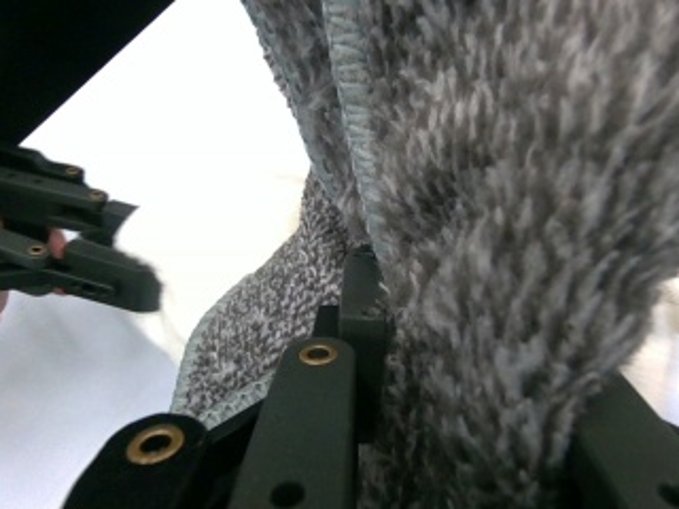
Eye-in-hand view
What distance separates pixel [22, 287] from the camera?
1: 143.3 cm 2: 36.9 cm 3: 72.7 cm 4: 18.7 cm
4
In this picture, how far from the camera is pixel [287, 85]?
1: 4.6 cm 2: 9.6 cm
2
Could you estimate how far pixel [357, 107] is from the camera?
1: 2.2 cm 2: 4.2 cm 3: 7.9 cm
3
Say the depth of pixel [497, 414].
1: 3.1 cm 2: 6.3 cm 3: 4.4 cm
2
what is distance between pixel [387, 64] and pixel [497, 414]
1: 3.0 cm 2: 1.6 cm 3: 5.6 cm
3
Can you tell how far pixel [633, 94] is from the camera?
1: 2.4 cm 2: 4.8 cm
2
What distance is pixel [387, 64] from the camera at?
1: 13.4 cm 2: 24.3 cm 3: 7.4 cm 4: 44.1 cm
3
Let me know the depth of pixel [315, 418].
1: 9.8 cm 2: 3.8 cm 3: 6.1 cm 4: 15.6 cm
3
